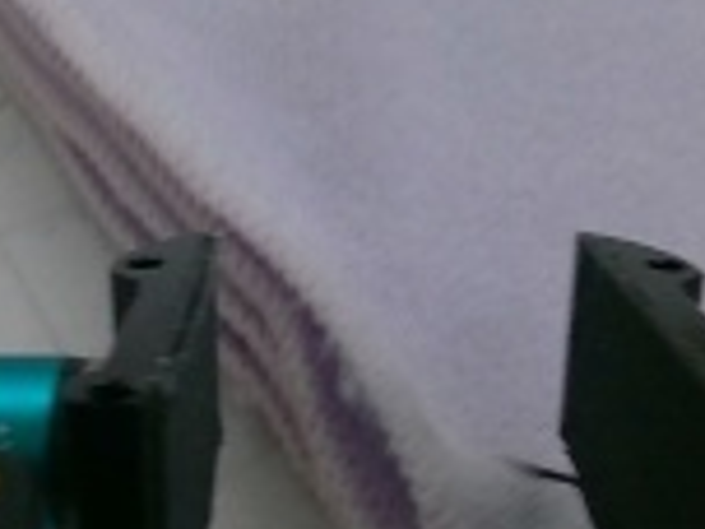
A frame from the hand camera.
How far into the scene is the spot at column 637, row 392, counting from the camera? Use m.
0.086 m
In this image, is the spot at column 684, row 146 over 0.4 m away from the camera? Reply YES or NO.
NO
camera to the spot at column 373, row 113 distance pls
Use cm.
16.0 cm
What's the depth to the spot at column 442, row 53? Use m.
0.172 m
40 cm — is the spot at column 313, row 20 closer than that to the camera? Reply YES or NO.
YES
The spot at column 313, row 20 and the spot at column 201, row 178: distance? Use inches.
2.6 in
